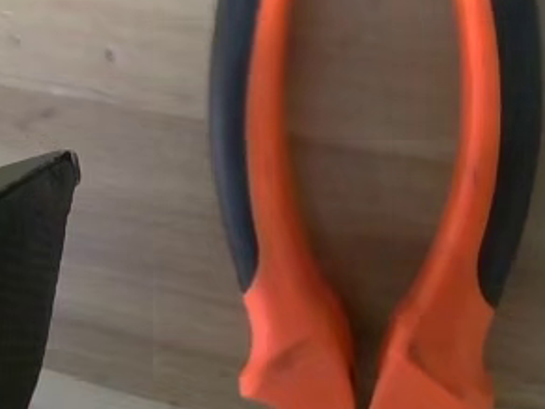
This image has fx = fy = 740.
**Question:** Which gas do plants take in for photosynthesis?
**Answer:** Carbon dioxide

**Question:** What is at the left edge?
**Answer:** It is a dark, pointed shape that is probably part of the gripper.

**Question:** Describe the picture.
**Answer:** A close-up shows the two curved orange and black handles of a hand tool, likely pliers, on a wood-grain surface, with a dark pointed shape at the left edge.

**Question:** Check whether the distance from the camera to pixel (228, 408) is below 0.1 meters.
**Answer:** No

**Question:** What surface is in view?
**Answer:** A wood-grain surface

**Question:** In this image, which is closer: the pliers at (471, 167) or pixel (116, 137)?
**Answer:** The pliers at (471, 167)

